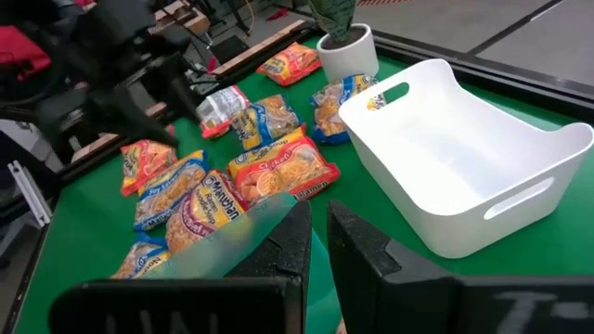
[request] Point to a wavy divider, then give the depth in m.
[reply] no wavy divider visible
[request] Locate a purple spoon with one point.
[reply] no purple spoon visible
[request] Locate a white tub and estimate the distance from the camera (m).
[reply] (x=465, y=159), 0.321 metres
